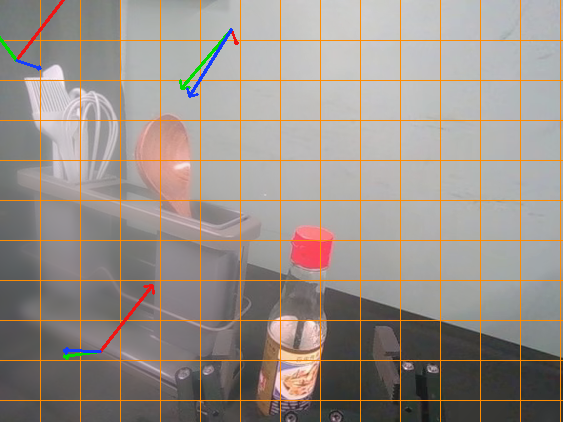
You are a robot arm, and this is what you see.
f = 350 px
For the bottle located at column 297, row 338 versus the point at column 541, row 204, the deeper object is the point at column 541, row 204.
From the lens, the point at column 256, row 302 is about 18.9 in away.
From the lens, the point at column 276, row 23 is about 30.3 in away.
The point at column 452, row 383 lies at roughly 14.7 in from the camera.
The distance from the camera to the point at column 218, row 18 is 32.0 in.
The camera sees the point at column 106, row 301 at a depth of 15.6 in.
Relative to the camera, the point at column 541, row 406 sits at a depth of 14.2 in.
